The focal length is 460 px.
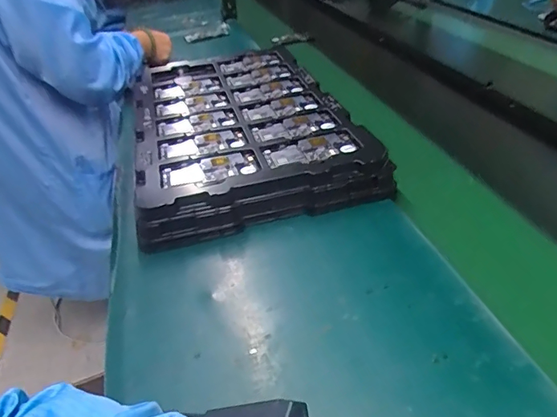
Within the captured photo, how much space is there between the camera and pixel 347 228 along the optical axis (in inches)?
21.35

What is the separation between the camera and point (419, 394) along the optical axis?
36.7cm

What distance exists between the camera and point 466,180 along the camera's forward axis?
4.363ft

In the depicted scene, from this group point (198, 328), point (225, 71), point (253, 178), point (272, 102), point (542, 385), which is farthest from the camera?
point (225, 71)

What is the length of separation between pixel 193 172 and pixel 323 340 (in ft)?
0.974

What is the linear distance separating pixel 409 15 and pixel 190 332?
1508mm

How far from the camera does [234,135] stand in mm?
699

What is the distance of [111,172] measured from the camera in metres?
1.005

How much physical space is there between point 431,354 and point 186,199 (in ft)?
1.030

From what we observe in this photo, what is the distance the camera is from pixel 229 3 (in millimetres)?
1512

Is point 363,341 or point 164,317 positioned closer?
point 363,341

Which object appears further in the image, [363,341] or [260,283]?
[260,283]

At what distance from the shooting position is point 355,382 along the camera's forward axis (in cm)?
38.3

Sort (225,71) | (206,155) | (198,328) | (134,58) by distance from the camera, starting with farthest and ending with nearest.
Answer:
(134,58), (225,71), (206,155), (198,328)

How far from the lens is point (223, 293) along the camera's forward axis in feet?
1.576

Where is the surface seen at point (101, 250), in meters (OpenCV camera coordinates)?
(-0.420, 0.100, 1.082)

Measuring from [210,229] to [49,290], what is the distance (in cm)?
79.0

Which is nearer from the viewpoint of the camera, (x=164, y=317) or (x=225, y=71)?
(x=164, y=317)

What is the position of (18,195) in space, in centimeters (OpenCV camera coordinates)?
(-59.2, -3.0, 103.6)

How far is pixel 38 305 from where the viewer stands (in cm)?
137.8

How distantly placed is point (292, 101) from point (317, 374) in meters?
0.519

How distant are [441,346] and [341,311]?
9.4 centimetres

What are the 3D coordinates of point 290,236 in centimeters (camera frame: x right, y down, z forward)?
(1.5, 3.4, 54.5)
